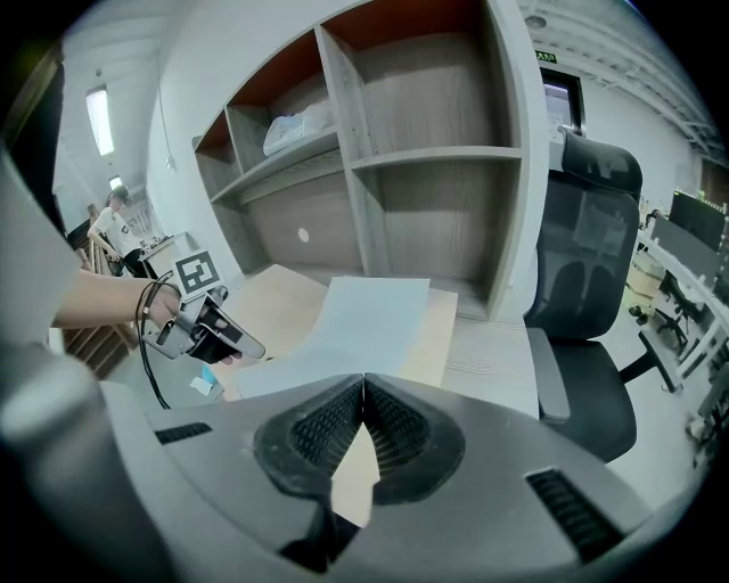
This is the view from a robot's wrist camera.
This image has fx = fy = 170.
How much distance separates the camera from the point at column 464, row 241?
Somewhere near 34.8 cm.
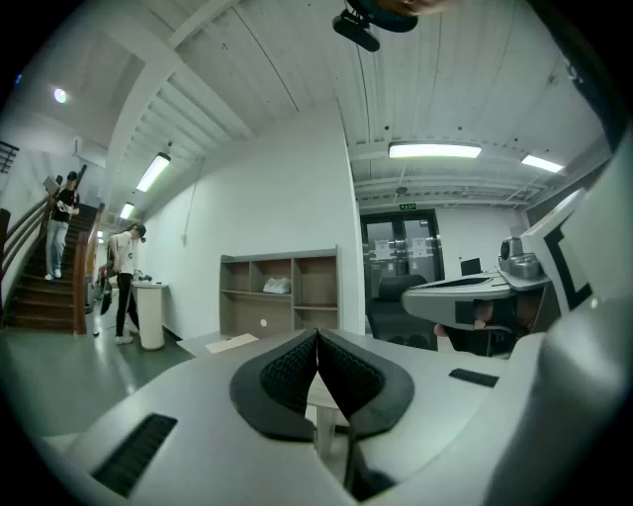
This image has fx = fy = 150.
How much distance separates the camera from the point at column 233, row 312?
Somewhere near 108.5 cm.
